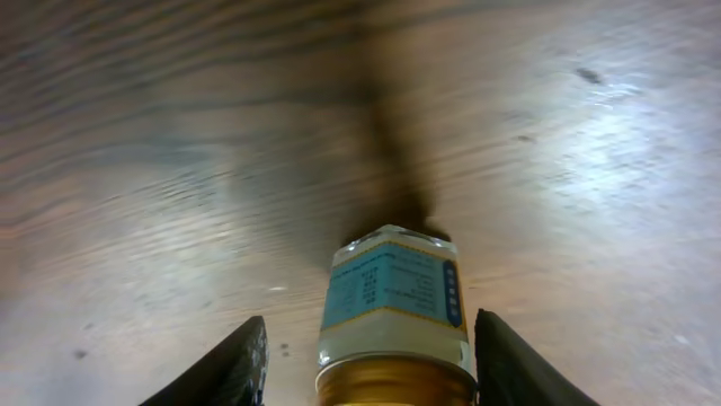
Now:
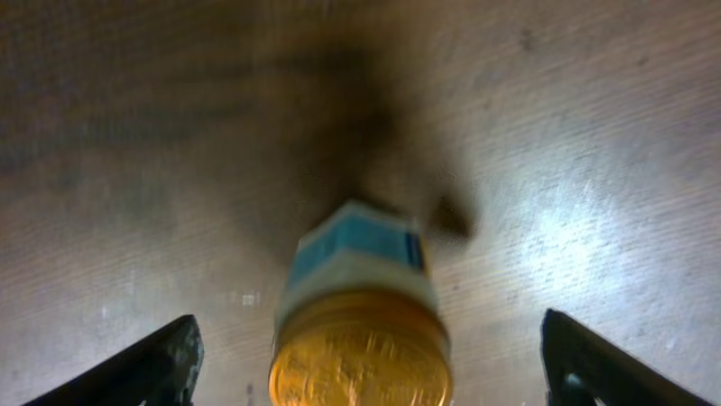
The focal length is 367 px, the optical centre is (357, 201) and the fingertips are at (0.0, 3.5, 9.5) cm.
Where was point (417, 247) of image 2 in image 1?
[455, 282]
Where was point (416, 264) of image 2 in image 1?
[453, 317]
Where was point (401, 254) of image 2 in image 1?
[439, 306]
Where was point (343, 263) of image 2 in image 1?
[380, 326]
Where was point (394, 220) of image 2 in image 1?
[434, 249]
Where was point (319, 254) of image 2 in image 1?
[357, 293]
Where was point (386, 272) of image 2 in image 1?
[421, 335]
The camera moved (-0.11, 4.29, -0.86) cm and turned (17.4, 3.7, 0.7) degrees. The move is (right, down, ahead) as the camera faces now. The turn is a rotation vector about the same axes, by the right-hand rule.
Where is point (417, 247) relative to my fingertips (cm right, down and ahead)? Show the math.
Same point in image 1: (455, 282)
Lens distortion: small
With the camera's turn undone = (455, 282) rotated by (-17.4, -3.7, -0.7) degrees = (442, 408)
Shift in y = 408 − 247 = 161 px
Pixels from centre = 408 − 201 = 207 px
Depth = (focal length × move down − pixels from centre × move ahead) / shift = (367 × 4.29 − 207 × (-0.86)) / 161 = (1574.43 − (-178.02)) / 161 = 1752.45 / 161 = 10.9 cm
Right of the camera = (x − centre x) × depth / focal length = (417 − 357) × 10.9 / 367 = 1.8 cm
Down from the camera = (y − centre y) × depth / focal length = (247 − 201) × 10.9 / 367 = 1.4 cm
Offset = (right, down, depth) − fingertips = (1.8, 1.4, 10.9) − (0.0, 3.5, 9.5) = (1.8, -2.1, 1.4) cm
Would closing now pinch that exact spot? no
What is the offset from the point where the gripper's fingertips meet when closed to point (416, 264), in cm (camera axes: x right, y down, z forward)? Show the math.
Same point in image 1: (453, 317)
Lens distortion: small
With the camera's turn undone = (453, 317) rotated by (-17.4, -3.7, -0.7) degrees = (443, 453)
Shift in y = 453 − 264 = 189 px
Pixels from centre = 453 − 201 = 252 px
Depth = (focal length × move down − pixels from centre × move ahead) / shift = (367 × 4.29 − 252 × (-0.86)) / 189 = (1574.43 − (-216.72)) / 189 = 1791.15 / 189 = 9.5 cm
Right of the camera = (x − centre x) × depth / focal length = (416 − 357) × 9.5 / 367 = 1.5 cm
Down from the camera = (y − centre y) × depth / focal length = (264 − 201) × 9.5 / 367 = 1.6 cm
Offset = (right, down, depth) − fingertips = (1.5, 1.6, 9.5) − (0.0, 3.5, 9.5) = (1.5, -1.9, 0.0) cm
Would closing now pinch that exact spot? maybe
